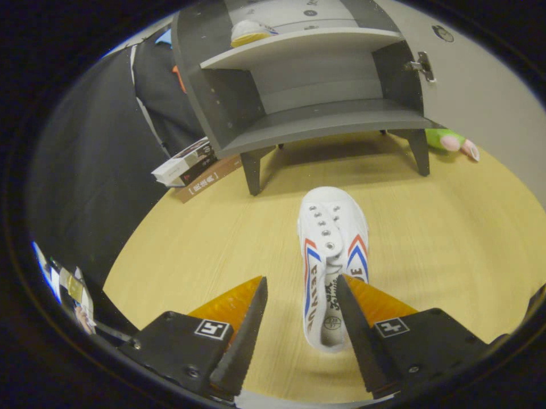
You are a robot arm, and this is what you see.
### pale wood counter visible? Write 1 for yes and 0 for no.
1

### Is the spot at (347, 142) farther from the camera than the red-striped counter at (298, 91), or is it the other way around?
No red-striped counter visible.

